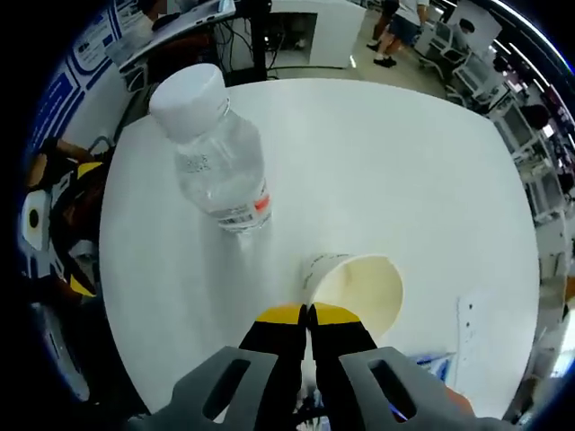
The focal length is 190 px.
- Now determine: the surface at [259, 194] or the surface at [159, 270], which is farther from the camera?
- the surface at [159, 270]
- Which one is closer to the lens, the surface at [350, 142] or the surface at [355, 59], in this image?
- the surface at [350, 142]
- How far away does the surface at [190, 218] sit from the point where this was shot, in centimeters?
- 21.2 centimetres
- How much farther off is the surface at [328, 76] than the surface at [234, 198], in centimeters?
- 129.3 centimetres
